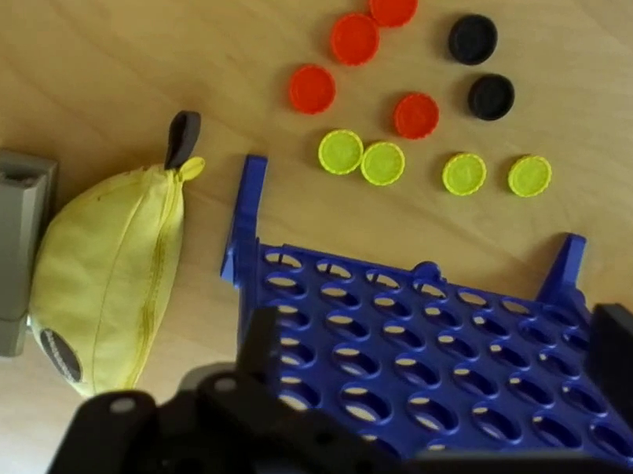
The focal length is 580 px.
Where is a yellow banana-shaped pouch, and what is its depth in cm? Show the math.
Pixel: (105, 283)
Edges: (46, 229), (177, 264)
Size in pixels = √((177 - 46)² + (264 - 229)²) = 136 px
True size ≈ 9.1 cm
Distance from the camera = focal length × true size / size in pixels = 580 × 9.1 / 136 = 38.8 cm
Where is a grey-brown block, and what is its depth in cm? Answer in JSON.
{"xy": [3, 259], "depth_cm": 38.5}
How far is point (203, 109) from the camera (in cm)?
39.3
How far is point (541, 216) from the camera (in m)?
0.457
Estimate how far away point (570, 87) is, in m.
0.410
